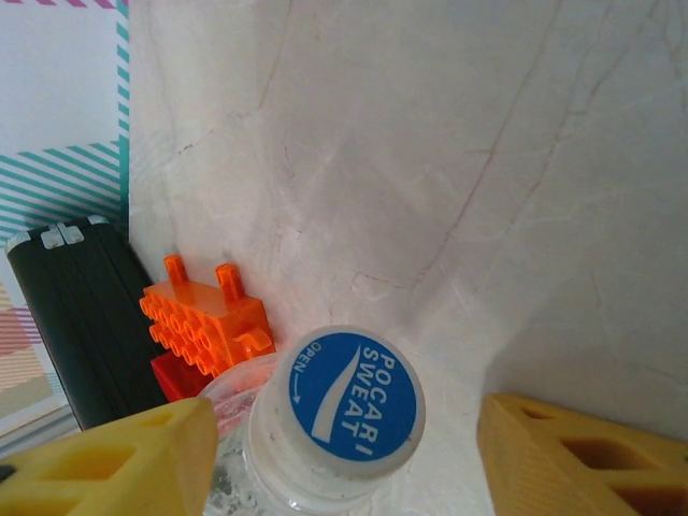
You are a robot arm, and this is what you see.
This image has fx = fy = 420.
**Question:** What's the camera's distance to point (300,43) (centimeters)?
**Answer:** 10.3 centimeters

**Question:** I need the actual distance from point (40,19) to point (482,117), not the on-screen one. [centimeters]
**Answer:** 21.7 centimeters

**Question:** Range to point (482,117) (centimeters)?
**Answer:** 7.5 centimeters

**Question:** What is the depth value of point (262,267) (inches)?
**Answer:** 6.1 inches

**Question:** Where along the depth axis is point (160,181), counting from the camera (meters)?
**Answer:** 0.207 meters

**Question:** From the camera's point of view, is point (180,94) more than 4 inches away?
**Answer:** yes

